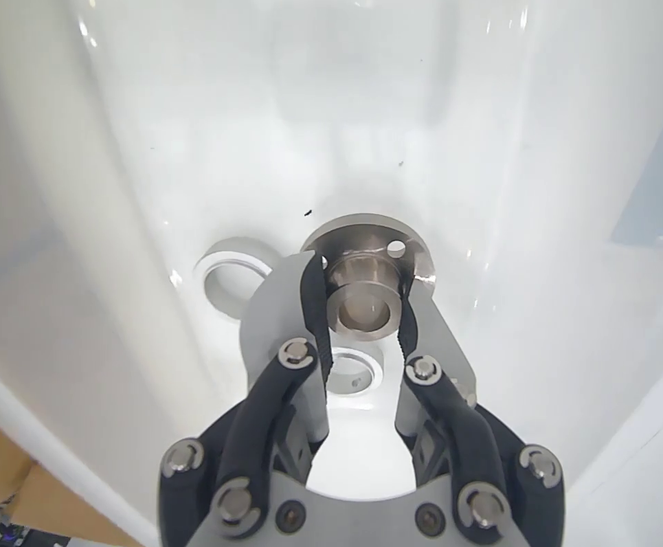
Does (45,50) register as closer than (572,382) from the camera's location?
Yes

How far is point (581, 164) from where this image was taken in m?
0.13

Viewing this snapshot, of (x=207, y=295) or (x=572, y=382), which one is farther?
(x=572, y=382)

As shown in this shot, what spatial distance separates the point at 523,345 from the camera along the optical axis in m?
0.19

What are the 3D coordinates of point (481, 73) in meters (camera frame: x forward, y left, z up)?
(0.119, -0.056, 0.075)

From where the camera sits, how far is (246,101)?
0.14 metres

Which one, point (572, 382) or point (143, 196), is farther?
point (572, 382)

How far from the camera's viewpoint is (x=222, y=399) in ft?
0.84

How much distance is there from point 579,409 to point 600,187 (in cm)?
18.1

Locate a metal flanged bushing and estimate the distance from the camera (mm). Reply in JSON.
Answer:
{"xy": [371, 271], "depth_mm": 125}

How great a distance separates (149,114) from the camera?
0.14 metres

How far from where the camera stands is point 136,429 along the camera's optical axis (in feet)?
0.79

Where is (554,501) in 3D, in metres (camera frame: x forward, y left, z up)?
(0.059, -0.046, -0.047)

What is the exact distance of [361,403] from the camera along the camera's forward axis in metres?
0.24

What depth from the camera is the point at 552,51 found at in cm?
11.1

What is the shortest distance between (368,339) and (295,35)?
0.394 feet

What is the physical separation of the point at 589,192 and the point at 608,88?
0.138 feet

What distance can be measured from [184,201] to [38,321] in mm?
98
